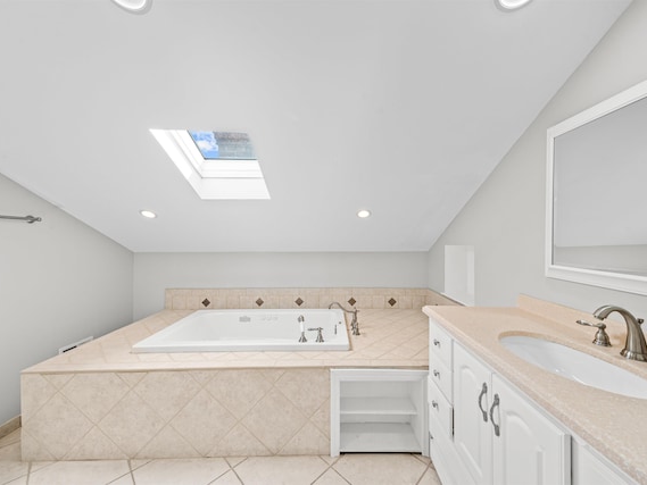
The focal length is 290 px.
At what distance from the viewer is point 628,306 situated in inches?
40.0

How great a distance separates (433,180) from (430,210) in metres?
0.42

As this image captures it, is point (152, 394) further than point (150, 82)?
Yes

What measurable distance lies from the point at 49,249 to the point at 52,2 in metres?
1.96

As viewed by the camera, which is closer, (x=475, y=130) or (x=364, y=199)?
(x=475, y=130)

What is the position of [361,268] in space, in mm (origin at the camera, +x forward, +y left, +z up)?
(3224, -427, -290)

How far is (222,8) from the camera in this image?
120 centimetres

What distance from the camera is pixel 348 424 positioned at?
6.90 ft

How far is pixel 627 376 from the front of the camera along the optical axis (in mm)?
865

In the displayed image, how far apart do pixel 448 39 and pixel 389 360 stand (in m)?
1.82

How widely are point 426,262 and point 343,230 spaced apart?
3.59 feet

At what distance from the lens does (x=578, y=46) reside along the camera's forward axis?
121 cm

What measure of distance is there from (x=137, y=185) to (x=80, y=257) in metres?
1.05

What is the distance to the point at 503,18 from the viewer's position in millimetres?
1158

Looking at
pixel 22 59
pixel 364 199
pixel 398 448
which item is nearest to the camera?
pixel 22 59

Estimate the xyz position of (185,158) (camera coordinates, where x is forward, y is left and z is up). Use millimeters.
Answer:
(2262, 1026, 633)

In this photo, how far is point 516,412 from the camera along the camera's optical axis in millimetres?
854

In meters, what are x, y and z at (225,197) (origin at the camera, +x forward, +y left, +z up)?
(2.46, 0.79, 0.37)

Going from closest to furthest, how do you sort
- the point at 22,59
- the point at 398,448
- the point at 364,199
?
the point at 22,59 → the point at 398,448 → the point at 364,199

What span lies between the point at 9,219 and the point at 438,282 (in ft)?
11.4

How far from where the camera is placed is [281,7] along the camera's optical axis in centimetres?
119

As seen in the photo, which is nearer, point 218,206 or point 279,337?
point 218,206

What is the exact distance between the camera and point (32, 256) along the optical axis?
2335mm
